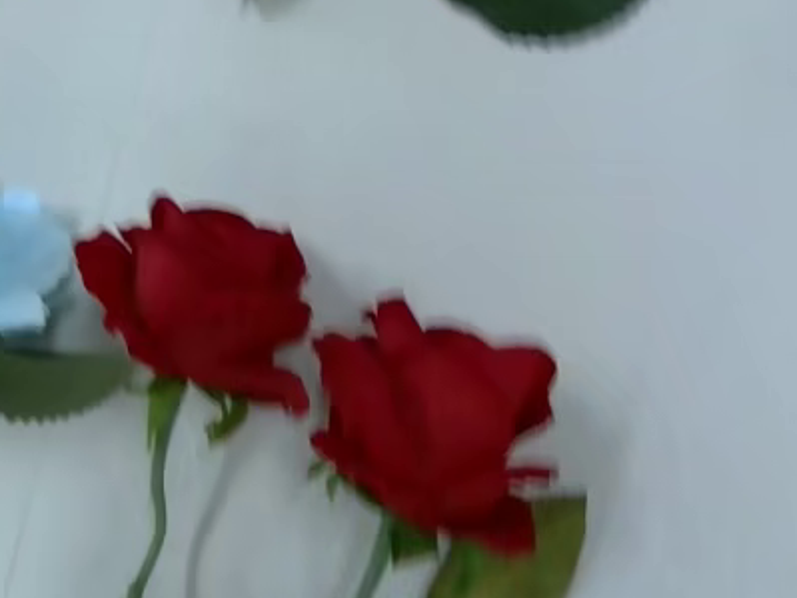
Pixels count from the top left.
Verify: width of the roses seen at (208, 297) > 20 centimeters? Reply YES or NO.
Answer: NO
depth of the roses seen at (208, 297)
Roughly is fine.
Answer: Maybe 25 centimeters.
